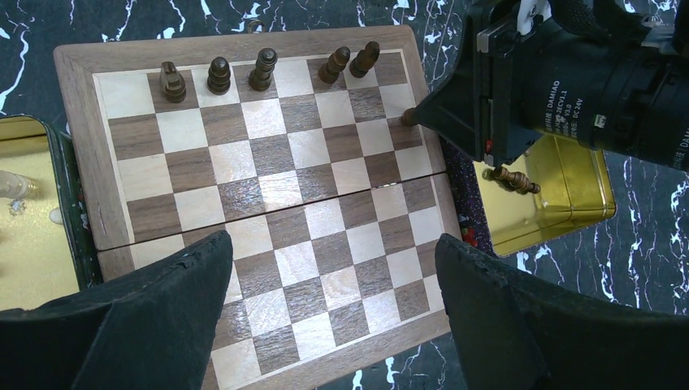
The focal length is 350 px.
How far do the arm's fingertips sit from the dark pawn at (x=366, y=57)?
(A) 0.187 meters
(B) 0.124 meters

(A)

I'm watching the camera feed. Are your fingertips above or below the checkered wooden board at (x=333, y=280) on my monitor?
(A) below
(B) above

(B)

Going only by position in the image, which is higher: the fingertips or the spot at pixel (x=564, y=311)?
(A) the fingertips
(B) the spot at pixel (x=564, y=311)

(A)

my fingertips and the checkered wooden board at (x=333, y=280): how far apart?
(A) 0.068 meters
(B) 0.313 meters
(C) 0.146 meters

(C)

